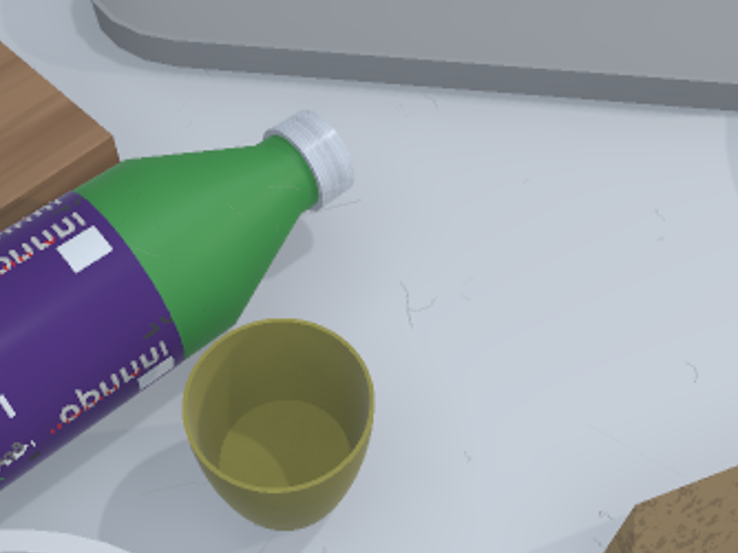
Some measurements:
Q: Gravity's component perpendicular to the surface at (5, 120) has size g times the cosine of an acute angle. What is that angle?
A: ~0 deg
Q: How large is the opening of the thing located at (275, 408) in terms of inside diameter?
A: ~2 inches
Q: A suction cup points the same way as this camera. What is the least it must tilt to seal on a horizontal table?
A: ~35 deg
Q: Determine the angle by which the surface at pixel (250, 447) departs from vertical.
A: ~90 deg
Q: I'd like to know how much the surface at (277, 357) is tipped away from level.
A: ~83 deg
